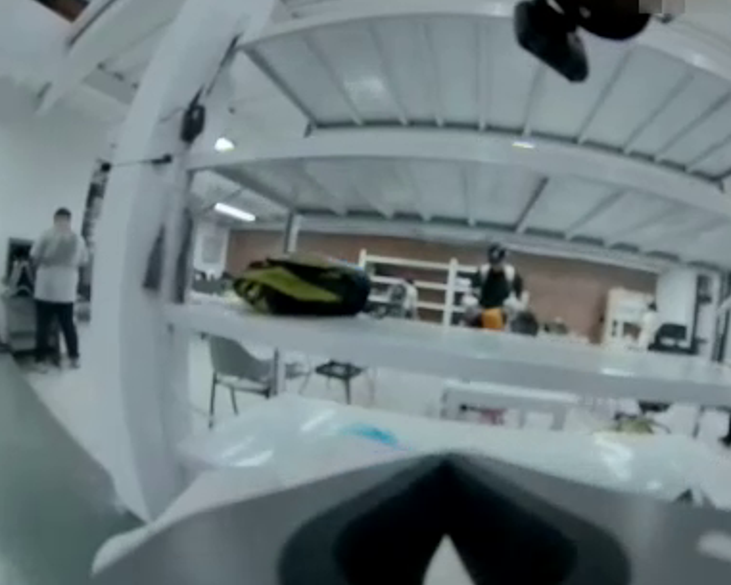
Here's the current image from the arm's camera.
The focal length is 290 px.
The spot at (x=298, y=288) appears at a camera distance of 79 centimeters.
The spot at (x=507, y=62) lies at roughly 66 centimeters from the camera.
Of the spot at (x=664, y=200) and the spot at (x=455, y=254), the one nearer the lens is the spot at (x=664, y=200).
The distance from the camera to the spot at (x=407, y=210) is 105 centimeters.
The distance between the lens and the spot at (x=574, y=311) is 467 centimeters.
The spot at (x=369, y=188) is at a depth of 87 centimeters.
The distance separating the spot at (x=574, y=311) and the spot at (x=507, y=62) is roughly 554 centimeters.
